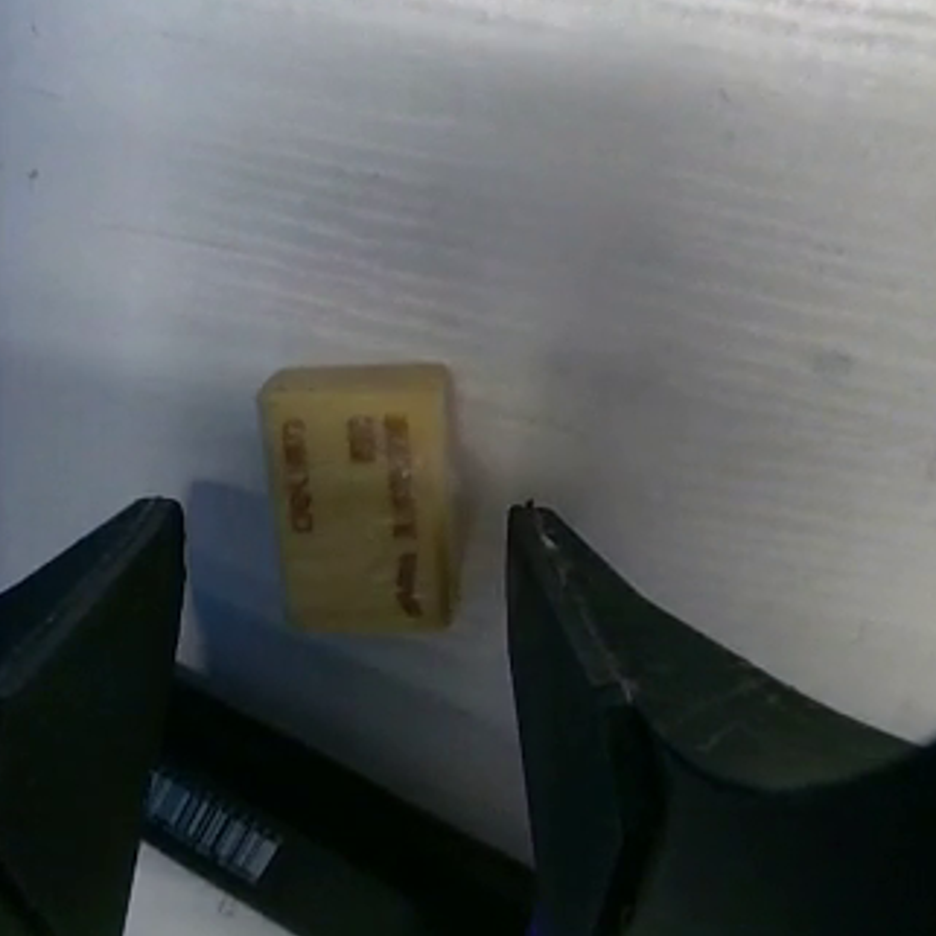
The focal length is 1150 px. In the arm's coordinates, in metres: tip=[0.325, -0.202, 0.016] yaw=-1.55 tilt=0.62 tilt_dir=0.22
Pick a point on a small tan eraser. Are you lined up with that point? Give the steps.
Small tan eraser: pixel (363, 494)
Where the gripper would land, going straight down: (339, 527)
Gap right in the picture ≈ 0.004 m
Gap up in the picture ≈ 0.007 m
Picture right, in the arm's axes = (cos(yaw), sin(yaw)) = (cos(-1.55), sin(-1.55)) = (0.021, -1.000)
Picture up, in the arm's axes = (-sin(yaw), cos(yaw)) = (1.000, 0.021)
Move = gap right * picture right + gap up * picture up = 0.004 * (0.021, -1.000) + 0.007 * (1.000, 0.021) = (0.007, -0.004) m
New position = tip + move = (0.325, -0.202) + (0.007, -0.004) = (0.332, -0.206) m
Length of the move = sqrt(0.007^2 + (-0.004)^2) = 0.008 m
Lined up (within 0.02 m)? 0.008 < 0.02, so yes
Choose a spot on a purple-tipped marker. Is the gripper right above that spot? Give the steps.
Purple-tipped marker: pixel (345, 870)
Where the gripper would land, going straight down: (339, 527)
Gap right in the picture ≈ 0.001 m
Gap up in the picture ≈ -0.048 m
Picture right, in the arm's axes = (cos(yaw), sin(yaw)) = (cos(-1.55), sin(-1.55)) = (0.021, -1.000)
Picture up, in the arm's axes = (-sin(yaw), cos(yaw)) = (1.000, 0.021)
Move = gap right * picture right + gap up * picture up = 0.001 * (0.021, -1.000) + (-0.048) * (1.000, 0.021) = (-0.048, -0.002) m
New position = tip + move = (0.325, -0.202) + (-0.048, -0.002) = (0.277, -0.204) m
Length of the move = sqrt((-0.048)^2 + (-0.002)^2) = 0.048 m
Lined up (within 0.02 m)? 0.048 >= 0.02, so no
